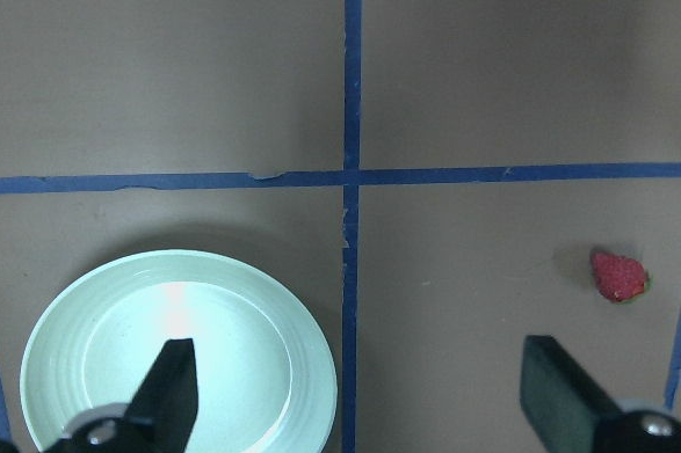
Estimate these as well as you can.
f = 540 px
Where, right or left, would the strawberry located at (620, 277) be in a top-bottom flipped copy of the picture?
1: right 2: left

1

Suppose a half-photo thumbnail must include the strawberry located at (620, 277). Which half, right or left, should it show?
1: left 2: right

2

